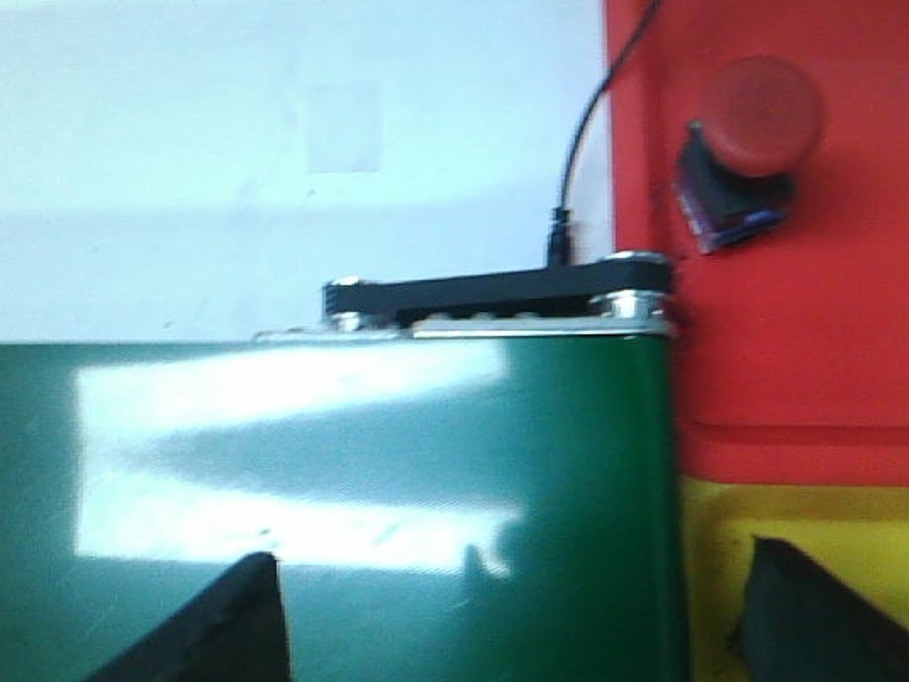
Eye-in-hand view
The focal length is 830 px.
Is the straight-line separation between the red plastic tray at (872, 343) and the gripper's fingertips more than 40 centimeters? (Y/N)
N

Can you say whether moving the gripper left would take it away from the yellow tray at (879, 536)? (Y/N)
Y

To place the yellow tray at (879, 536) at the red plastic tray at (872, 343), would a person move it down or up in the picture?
up

